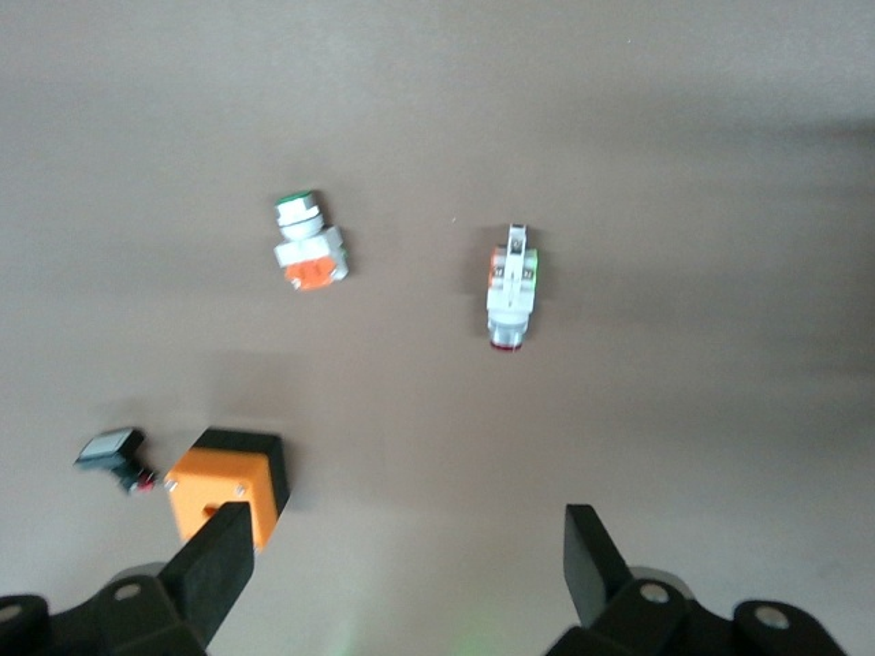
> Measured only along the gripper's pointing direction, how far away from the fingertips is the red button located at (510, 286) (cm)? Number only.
18.5
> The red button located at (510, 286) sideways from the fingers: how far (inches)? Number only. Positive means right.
2.1
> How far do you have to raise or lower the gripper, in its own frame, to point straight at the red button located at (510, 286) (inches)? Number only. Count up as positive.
3.0
